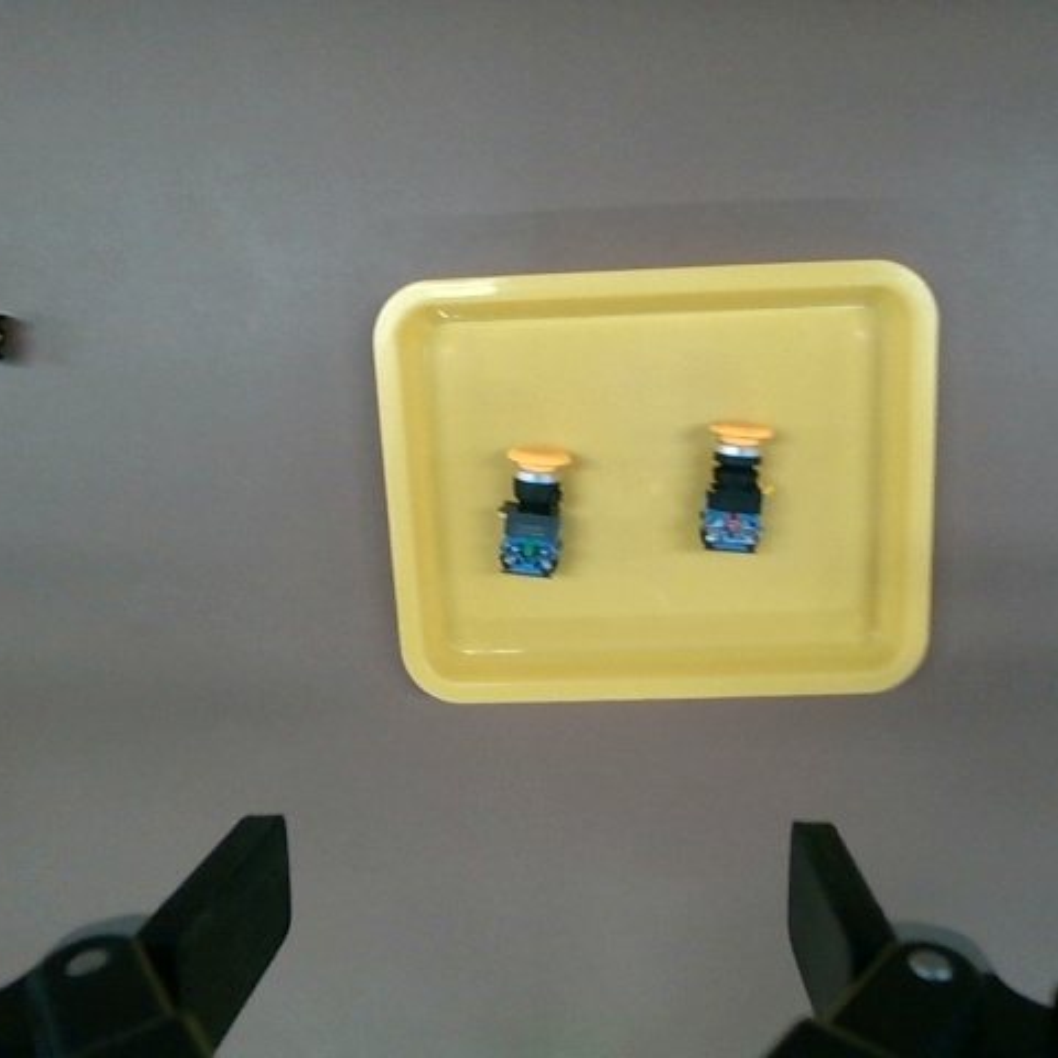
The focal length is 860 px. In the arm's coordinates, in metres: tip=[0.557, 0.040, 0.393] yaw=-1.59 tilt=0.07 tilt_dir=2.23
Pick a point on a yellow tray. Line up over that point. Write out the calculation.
Yellow tray: at (646, 629)
Going straight down, the gripper lands at: (616, 526)
Offset right in the picture ≈ 0.020 m
Offset up in the picture ≈ -0.069 m
Picture right, in the arm's axes = (cos(yaw), sin(yaw)) = (cos(-1.59), sin(-1.59)) = (-0.019, -1.000)
Picture up, in the arm's axes = (-sin(yaw), cos(yaw)) = (1.000, -0.019)
Move = offset right * picture right + offset up * picture up = 0.020 * (-0.019, -1.000) + (-0.069) * (1.000, -0.019) = (-0.069, -0.019) m
Target = tip + move = (0.557, 0.040) + (-0.069, -0.019) = (0.488, 0.021) m
Length of the move = sqrt((-0.069)^2 + (-0.019)^2) = 0.072 m
Lined up to begin with (within 0.02 m)? 0.072 >= 0.02, so no
